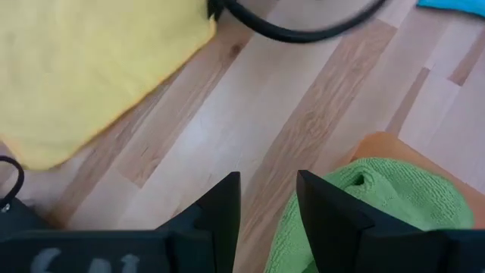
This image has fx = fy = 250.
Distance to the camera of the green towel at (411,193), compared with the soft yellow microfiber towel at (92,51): closer.
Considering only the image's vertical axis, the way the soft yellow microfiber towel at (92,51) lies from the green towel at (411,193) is up.
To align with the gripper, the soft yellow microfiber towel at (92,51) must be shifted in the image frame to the right.
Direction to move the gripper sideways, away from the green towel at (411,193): left.
